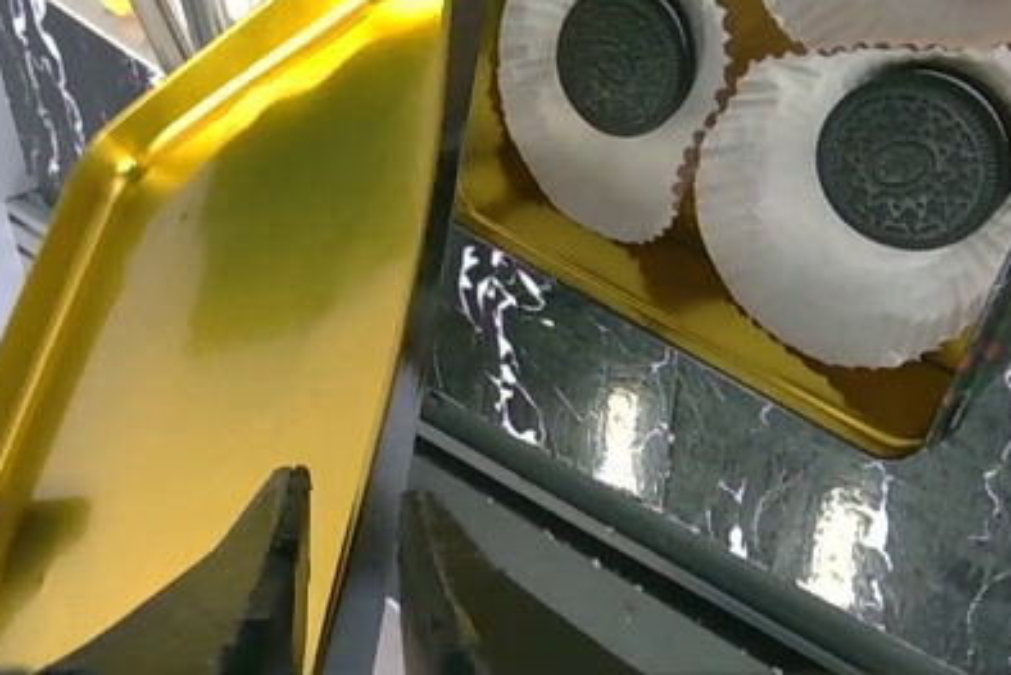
If I flick the black cookie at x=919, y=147 sideways toward whichever left-or-right border of the image is farthest, does it go left or right?
left

If this photo were printed mirror-reversed across a two-page spread, which page would the black cookie be on, right or left?
left

